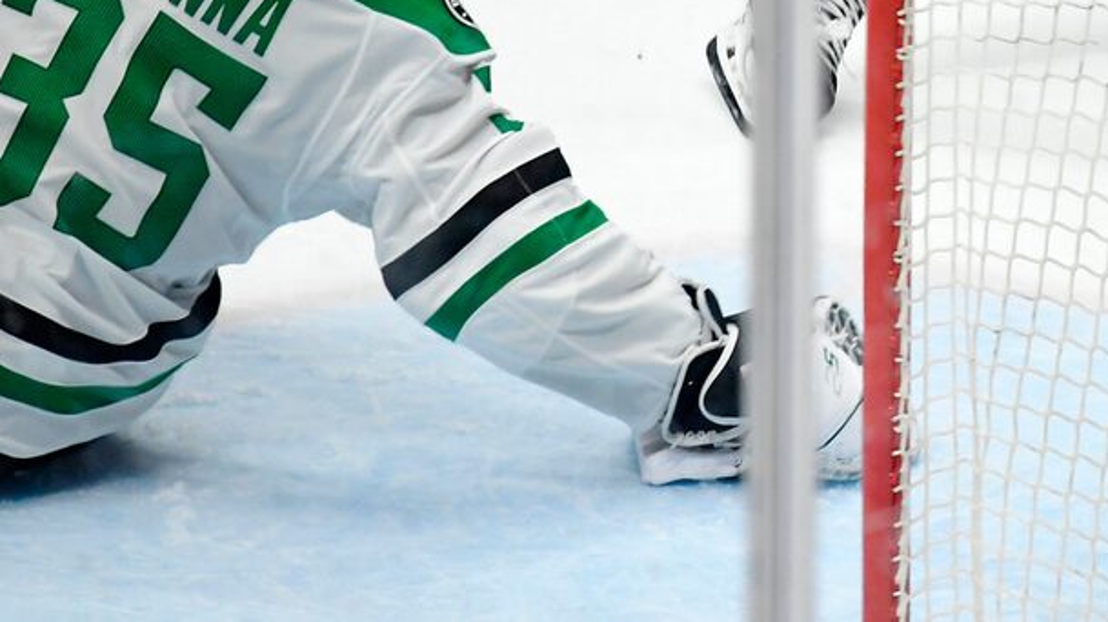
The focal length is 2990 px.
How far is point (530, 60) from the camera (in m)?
4.783
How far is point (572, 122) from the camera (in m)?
4.701
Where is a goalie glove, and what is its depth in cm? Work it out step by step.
Location: (721, 399)
Edges: (637, 437), (861, 366)
Span in the image = √((861 − 637)² + (437 − 366)²) = 235 px
True span ≈ 28.1 cm
Depth = focal length × true span / span in the image = 2990 × 28.1 / 235 = 357.5 cm
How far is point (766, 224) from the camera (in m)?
2.276
